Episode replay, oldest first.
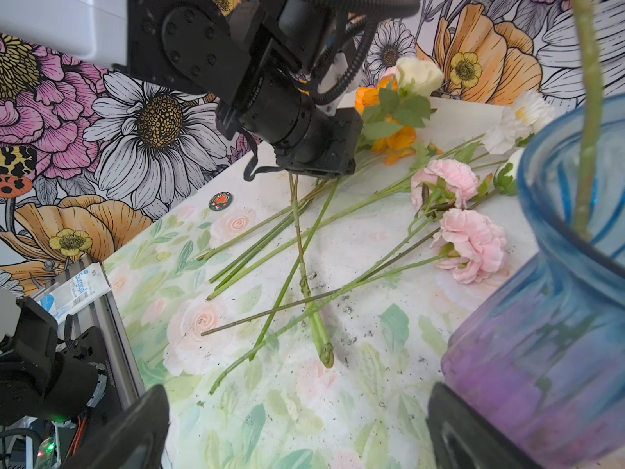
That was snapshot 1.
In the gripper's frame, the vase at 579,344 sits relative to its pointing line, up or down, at 0.7 cm up.
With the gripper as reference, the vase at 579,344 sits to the right.
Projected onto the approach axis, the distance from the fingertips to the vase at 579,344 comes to 1.5 cm.
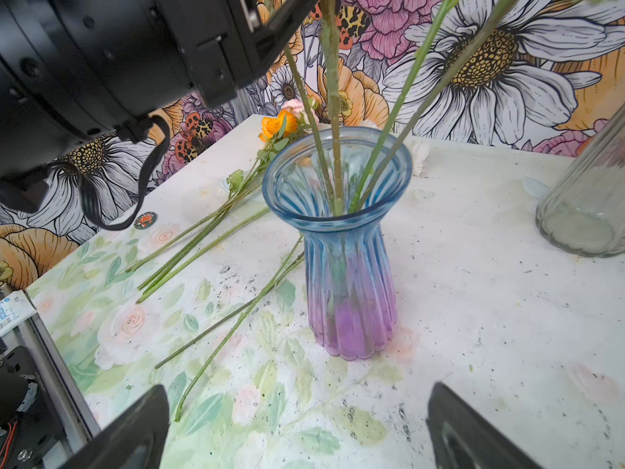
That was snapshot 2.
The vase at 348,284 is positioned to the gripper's right.
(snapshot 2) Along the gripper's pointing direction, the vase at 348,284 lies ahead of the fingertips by 12.0 cm.
